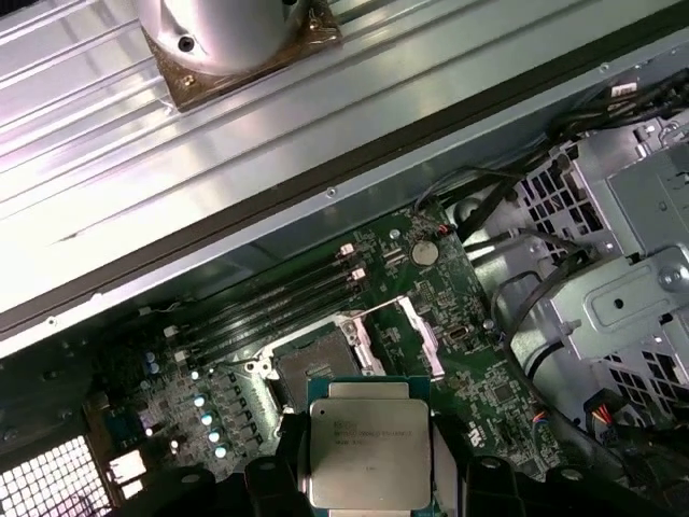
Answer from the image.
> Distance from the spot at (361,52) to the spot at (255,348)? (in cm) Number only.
27
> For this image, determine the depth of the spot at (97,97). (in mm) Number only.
382
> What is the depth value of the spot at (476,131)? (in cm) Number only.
19
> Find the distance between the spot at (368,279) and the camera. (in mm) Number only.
335
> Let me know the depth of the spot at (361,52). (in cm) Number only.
37
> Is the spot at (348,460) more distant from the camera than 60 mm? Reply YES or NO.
YES
